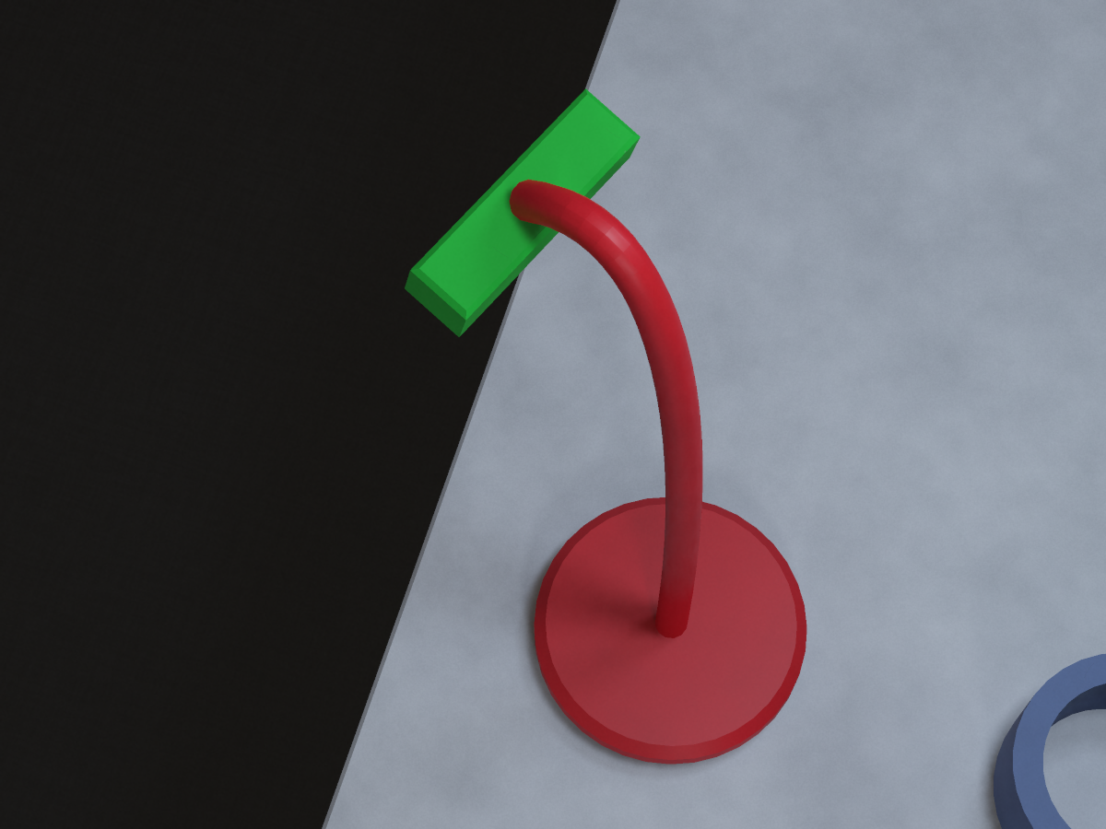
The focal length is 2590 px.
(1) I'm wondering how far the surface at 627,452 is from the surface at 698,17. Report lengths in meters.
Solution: about 0.23 metres
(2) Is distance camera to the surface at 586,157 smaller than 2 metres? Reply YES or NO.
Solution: YES
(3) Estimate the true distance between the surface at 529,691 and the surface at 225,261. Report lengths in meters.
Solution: about 1.08 metres
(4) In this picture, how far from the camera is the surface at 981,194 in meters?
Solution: about 1.24 metres
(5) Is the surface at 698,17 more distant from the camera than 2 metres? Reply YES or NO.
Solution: NO
